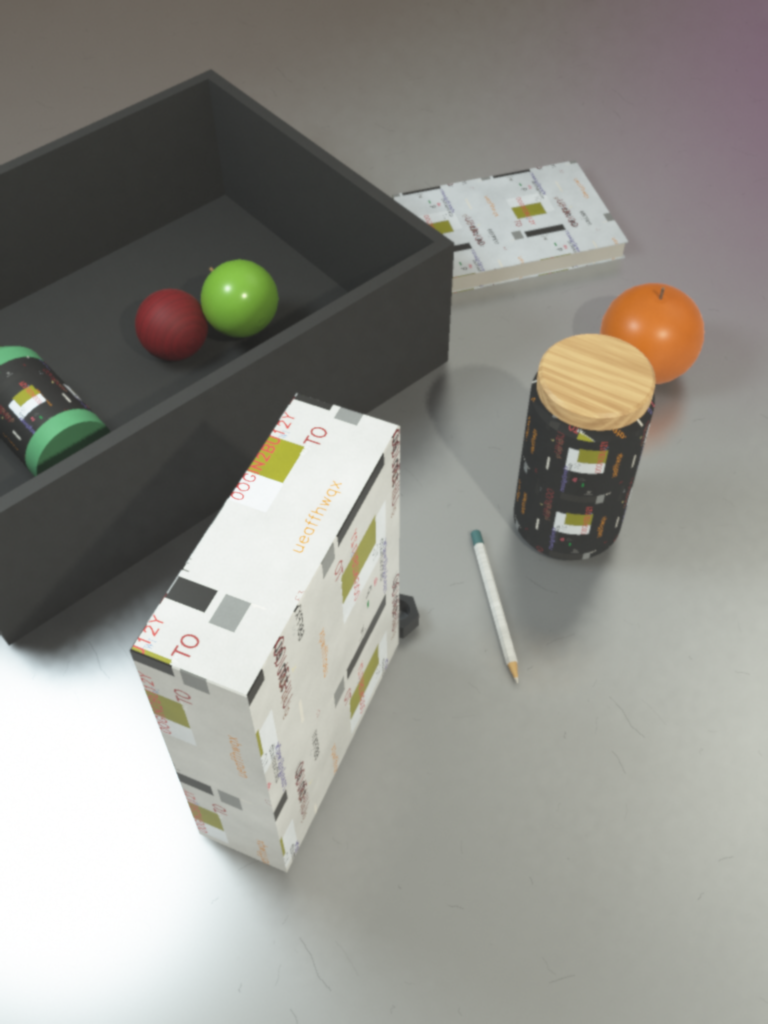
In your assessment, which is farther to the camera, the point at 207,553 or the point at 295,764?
the point at 295,764

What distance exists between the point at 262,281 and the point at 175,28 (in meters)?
0.507

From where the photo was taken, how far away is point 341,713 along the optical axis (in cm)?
64.6

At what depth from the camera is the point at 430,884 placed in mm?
641

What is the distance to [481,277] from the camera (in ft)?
3.085

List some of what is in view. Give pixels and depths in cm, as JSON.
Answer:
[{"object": "pencil", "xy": [495, 603], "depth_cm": 74.8}, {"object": "jar", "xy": [582, 444], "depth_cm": 67.3}]

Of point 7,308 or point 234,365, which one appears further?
point 7,308

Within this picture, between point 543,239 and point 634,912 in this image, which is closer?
point 634,912

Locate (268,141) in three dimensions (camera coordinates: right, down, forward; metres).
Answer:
(-0.094, -0.303, 0.907)

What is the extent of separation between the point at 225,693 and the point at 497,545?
1.135 ft

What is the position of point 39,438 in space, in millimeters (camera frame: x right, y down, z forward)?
(-239, -51, 770)

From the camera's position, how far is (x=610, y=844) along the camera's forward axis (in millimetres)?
655

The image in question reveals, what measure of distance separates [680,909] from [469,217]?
602mm

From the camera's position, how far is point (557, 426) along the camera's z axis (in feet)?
2.214

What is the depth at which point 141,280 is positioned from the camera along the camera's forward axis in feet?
3.121

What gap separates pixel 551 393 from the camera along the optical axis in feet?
2.187

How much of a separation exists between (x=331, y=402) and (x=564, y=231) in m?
0.292

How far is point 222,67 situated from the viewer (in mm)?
1153
